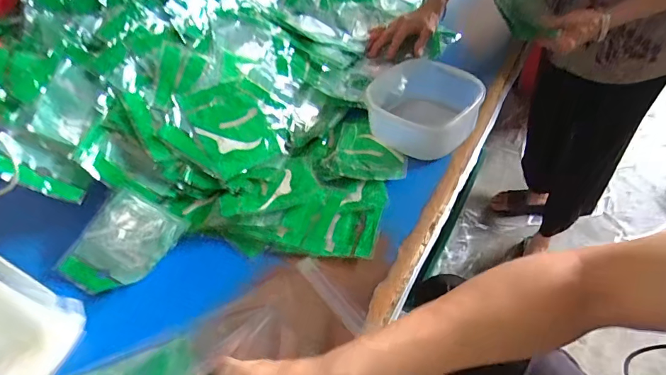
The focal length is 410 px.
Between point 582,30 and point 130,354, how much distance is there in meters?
0.786

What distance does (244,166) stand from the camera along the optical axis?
2.067 feet

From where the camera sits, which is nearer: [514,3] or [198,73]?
[198,73]

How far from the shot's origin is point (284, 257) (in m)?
0.518

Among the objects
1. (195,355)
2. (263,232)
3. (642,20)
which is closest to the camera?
(195,355)

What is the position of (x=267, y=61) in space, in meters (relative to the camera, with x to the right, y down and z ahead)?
(-0.105, -0.208, 0.718)

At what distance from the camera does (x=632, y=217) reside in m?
1.259

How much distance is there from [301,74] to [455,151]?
0.297 metres

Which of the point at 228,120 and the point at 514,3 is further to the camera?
the point at 514,3

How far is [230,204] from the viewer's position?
575 millimetres

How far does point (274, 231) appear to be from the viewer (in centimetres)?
54.8

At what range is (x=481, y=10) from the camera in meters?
1.075

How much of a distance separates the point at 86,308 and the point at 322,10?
73.4cm

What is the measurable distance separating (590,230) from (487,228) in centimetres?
32.3

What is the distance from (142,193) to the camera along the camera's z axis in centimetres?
60.1

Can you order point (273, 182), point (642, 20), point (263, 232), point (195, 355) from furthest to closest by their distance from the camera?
point (642, 20), point (273, 182), point (263, 232), point (195, 355)

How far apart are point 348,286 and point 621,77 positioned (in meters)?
0.764

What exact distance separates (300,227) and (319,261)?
0.062 meters

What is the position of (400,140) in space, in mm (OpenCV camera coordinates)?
(102, -70, 608)

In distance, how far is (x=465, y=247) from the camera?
1341 mm

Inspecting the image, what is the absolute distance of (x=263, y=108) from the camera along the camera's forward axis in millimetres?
675

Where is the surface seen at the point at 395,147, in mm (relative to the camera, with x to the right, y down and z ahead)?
(98, -60, 628)

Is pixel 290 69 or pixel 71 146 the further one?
pixel 290 69
